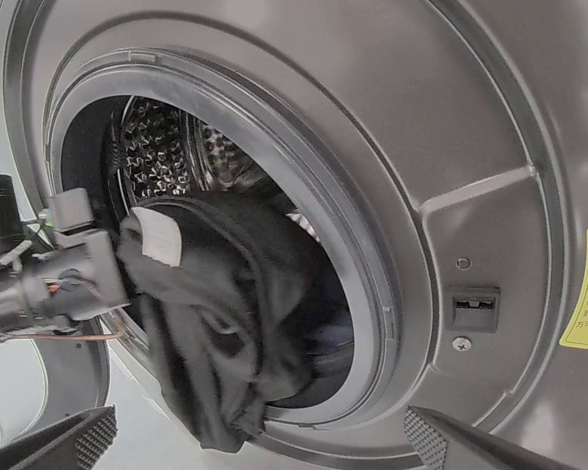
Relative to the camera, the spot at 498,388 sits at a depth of 0.12 m.
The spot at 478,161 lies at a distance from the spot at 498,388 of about 0.11 m.
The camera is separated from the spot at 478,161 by 0.09 m.
